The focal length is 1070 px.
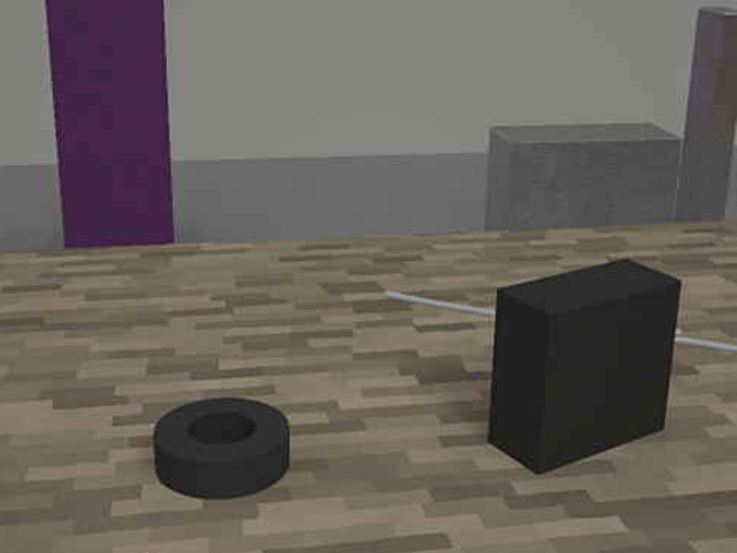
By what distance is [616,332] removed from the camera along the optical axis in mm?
506

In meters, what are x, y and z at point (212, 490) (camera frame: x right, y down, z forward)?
(-0.070, 0.096, 0.481)

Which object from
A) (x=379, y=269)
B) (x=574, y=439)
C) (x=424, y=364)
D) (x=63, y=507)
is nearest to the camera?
(x=63, y=507)

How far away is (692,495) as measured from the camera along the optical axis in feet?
1.617

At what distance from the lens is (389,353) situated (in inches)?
24.98

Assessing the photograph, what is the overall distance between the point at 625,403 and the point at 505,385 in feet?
0.205

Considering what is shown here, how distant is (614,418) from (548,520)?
3.05 inches

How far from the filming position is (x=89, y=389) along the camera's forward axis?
0.584 metres

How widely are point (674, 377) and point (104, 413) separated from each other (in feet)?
1.040

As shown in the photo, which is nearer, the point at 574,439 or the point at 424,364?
the point at 574,439

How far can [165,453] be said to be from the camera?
0.485 m

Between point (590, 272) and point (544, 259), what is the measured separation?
272mm

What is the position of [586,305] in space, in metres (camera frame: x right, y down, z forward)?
(0.100, 0.013, 0.489)

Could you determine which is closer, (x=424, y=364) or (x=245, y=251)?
(x=424, y=364)

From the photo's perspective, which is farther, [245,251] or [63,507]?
[245,251]

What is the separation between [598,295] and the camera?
499mm

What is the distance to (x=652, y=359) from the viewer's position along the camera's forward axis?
0.527 m

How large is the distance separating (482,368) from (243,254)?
251 mm

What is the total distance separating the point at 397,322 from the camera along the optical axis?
68.0cm

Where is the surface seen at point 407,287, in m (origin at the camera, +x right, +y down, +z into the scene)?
(0.027, 0.008, 0.738)

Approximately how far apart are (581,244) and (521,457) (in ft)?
1.158

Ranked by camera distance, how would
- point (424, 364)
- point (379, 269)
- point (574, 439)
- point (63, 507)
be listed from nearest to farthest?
point (63, 507) < point (574, 439) < point (424, 364) < point (379, 269)

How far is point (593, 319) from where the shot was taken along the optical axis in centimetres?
49.4
